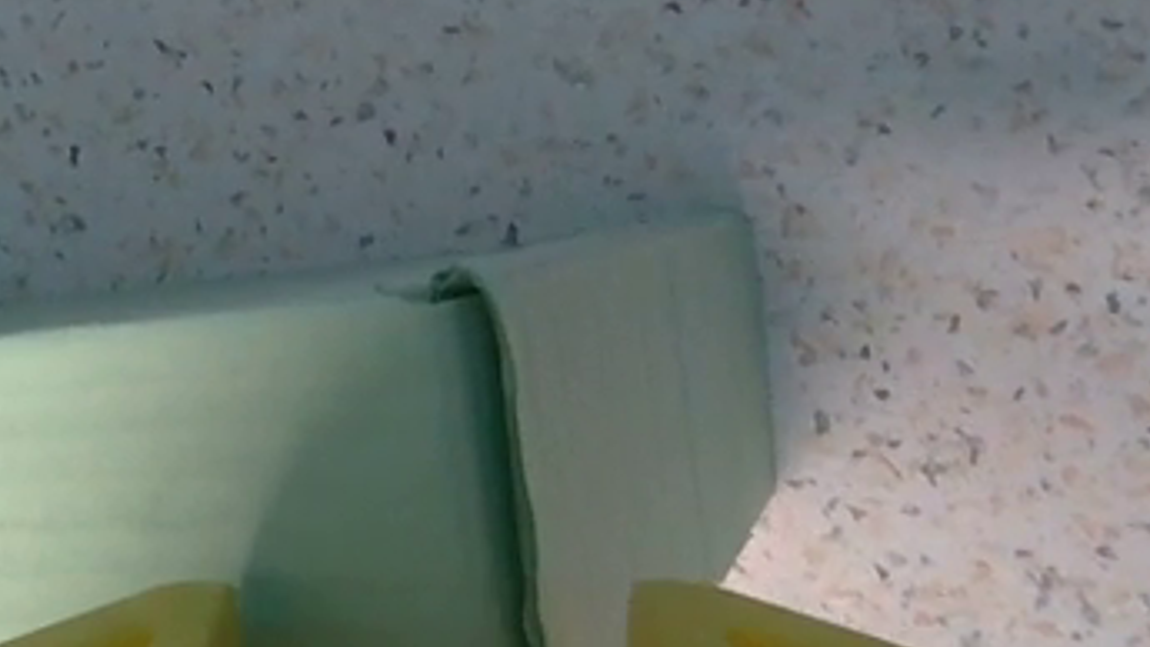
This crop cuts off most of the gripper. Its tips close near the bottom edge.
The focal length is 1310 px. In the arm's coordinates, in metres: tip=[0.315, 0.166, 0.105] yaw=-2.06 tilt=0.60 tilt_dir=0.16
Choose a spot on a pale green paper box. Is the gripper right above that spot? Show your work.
Pale green paper box: pixel (438, 461)
Where the gripper would land: (437, 645)
Offset right in the image ≈ 0.003 m
Offset up in the image ≈ 0.015 m
Image right, in the arm's axes = (cos(yaw), sin(yaw)) = (cos(-2.06), sin(-2.06)) = (-0.470, -0.883)
Image up, in the arm's axes = (-sin(yaw), cos(yaw)) = (0.883, -0.470)
Move = offset right × image right + offset up × image up = 0.003 × (-0.470, -0.883) + 0.015 × (0.883, -0.470) = (0.012, -0.010) m
Goal = tip + move = (0.315, 0.166) + (0.012, -0.010) = (0.327, 0.156) m
Distance to move = √(0.012² + (-0.010)²) = 0.016 m
Lined up (within 0.02 m)? 0.016 < 0.02, so yes
